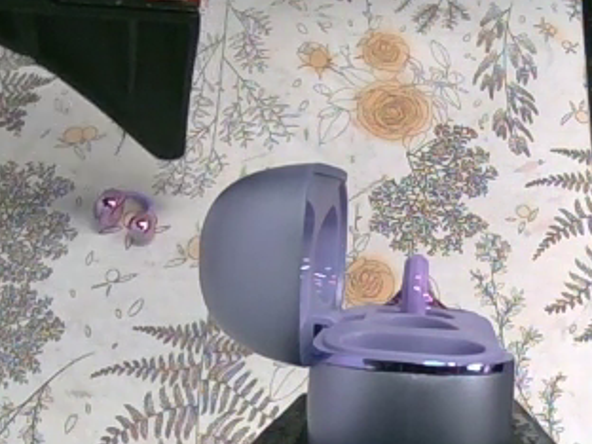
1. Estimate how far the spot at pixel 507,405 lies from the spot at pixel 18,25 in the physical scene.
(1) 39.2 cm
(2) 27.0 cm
2
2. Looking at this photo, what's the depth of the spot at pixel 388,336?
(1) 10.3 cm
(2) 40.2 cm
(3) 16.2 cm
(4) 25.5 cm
1
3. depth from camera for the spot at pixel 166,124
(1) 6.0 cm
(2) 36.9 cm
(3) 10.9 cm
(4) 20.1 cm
2
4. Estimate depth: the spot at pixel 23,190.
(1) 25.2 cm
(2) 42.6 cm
2
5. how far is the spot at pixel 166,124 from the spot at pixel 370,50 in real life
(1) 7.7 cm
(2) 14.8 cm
2
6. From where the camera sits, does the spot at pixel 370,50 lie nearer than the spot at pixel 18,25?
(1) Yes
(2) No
2
